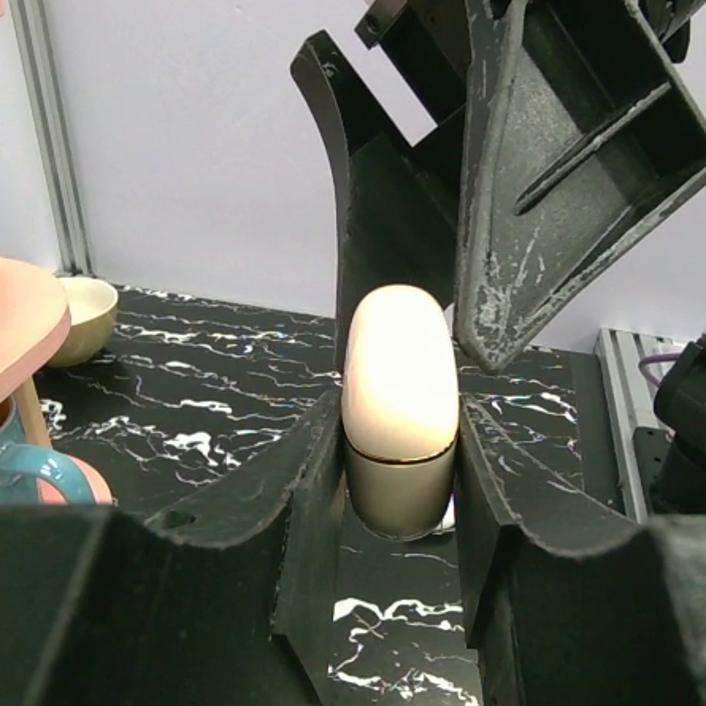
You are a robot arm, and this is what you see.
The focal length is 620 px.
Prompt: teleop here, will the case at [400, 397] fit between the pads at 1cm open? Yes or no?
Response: no

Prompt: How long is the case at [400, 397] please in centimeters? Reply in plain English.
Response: 5.2cm end to end.

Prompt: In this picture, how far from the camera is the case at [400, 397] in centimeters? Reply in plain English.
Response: Approximately 11.1cm.

